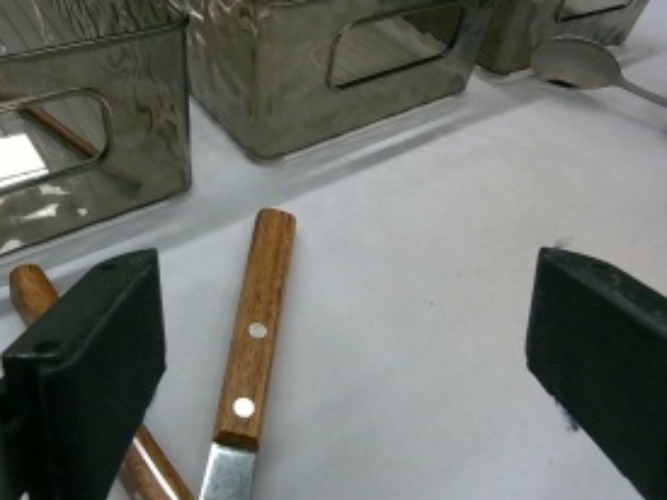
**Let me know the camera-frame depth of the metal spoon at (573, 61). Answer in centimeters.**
Approximately 32.5 cm.

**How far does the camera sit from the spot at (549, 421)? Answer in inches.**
7.1 in.

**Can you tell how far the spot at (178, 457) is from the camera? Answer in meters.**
It's 0.153 m away.

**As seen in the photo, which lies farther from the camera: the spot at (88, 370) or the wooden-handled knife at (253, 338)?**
That would be the wooden-handled knife at (253, 338).

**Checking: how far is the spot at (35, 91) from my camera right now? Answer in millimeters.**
153 mm from the camera.

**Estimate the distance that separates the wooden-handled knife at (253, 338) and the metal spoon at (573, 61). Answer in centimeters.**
Best guess: 27.2 cm.

